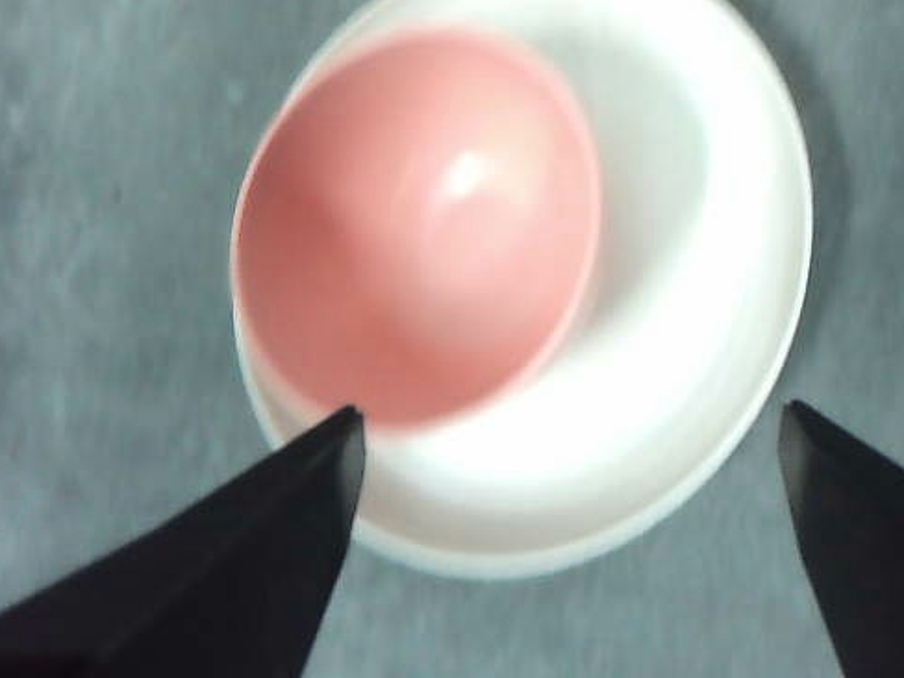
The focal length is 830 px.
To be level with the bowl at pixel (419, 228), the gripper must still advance 18.0 cm.
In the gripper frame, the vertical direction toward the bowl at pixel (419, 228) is down.
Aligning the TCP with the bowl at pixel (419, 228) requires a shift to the left.
